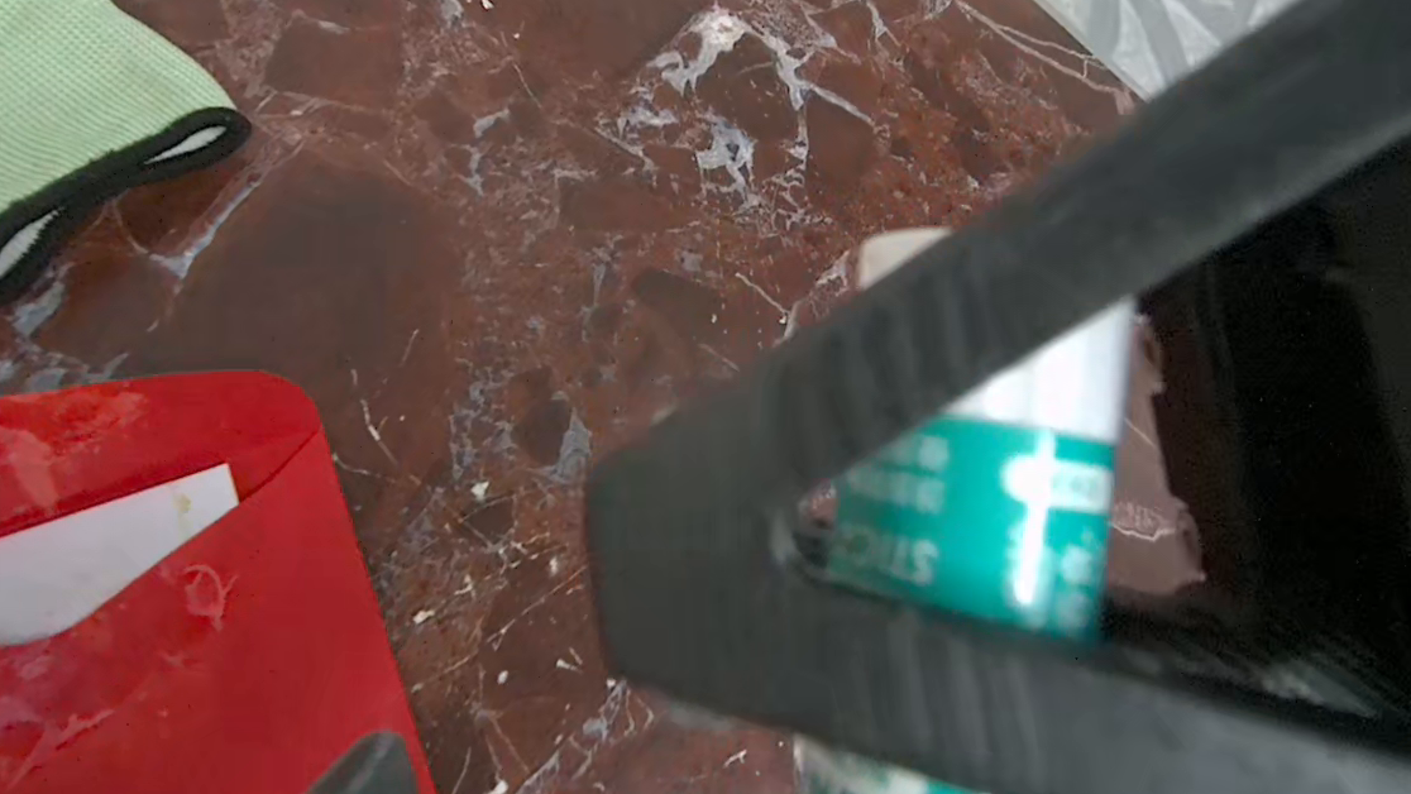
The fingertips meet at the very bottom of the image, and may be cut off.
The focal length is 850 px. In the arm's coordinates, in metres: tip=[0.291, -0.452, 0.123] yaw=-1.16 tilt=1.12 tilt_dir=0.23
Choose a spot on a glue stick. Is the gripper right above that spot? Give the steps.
Glue stick: pixel (980, 536)
Spot straight below the gripper: (744, 773)
Error right in the image ≈ 0.001 m
Error up in the image ≈ 0.009 m
Image right, in the arm's axes = (cos(yaw), sin(yaw)) = (cos(-1.16), sin(-1.16)) = (0.399, -0.917)
Image up, in the arm's axes = (-sin(yaw), cos(yaw)) = (0.917, 0.399)
Move = error right * image right + error up * image up = 0.001 * (0.399, -0.917) + 0.009 * (0.917, 0.399) = (0.009, 0.003) m
New position = tip + move = (0.291, -0.452) + (0.009, 0.003) = (0.300, -0.449) m
Length of the move = sqrt(0.009^2 + 0.003^2) = 0.009 m
Lined up (within 0.02 m)? 0.009 < 0.02, so yes
